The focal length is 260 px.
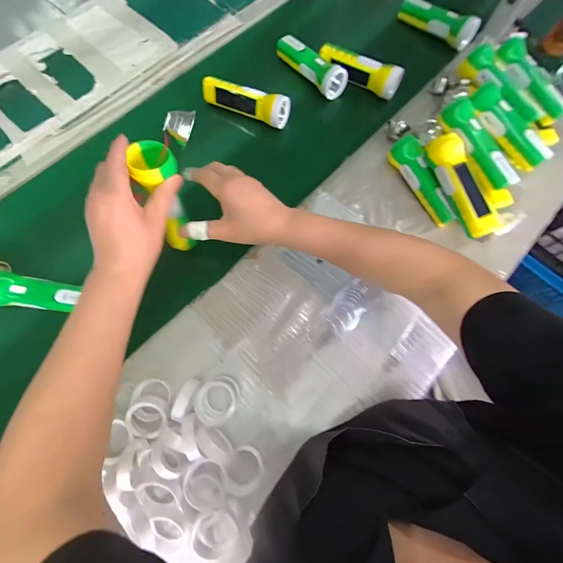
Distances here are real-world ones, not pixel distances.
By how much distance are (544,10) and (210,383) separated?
1.059 metres

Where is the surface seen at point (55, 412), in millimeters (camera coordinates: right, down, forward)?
(-180, 104, 210)

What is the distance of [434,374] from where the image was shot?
38.9 cm

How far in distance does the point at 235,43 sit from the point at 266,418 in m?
0.745

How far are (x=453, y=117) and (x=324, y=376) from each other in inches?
18.34

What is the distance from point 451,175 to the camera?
1.328 feet

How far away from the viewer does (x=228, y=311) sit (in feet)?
1.328

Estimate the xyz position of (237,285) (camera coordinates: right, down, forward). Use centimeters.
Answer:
(-6.9, 0.6, 41.9)

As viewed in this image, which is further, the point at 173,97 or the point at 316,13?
the point at 316,13

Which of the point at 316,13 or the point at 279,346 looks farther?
the point at 316,13

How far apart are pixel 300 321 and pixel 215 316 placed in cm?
13.1

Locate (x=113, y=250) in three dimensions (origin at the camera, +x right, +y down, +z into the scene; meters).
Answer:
(-0.163, -0.030, 0.256)

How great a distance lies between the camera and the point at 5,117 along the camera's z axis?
20.50 inches

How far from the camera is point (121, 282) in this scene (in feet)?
0.834

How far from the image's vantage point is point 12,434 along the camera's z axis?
0.203 m

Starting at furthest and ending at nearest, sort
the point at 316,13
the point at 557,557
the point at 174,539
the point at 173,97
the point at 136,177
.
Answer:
the point at 316,13
the point at 173,97
the point at 174,539
the point at 136,177
the point at 557,557

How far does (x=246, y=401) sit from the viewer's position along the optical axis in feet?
1.227

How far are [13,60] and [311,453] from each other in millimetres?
949

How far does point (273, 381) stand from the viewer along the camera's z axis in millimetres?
384

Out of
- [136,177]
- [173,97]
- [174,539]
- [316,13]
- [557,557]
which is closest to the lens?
[557,557]

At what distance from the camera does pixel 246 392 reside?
1.240 ft

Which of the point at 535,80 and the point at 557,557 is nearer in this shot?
the point at 557,557

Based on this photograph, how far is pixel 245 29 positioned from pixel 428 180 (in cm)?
52.5
